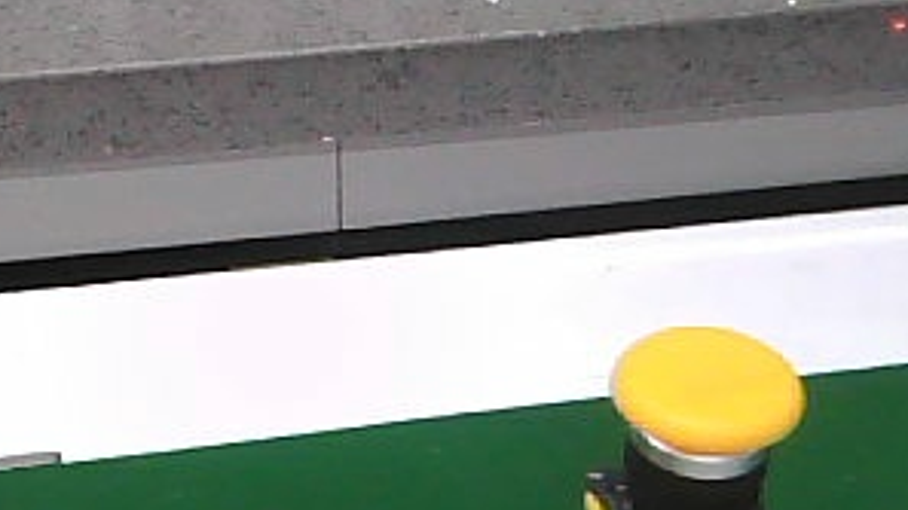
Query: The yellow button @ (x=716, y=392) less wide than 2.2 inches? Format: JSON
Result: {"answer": true}
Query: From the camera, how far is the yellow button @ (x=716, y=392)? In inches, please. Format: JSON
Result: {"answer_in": 12.5}
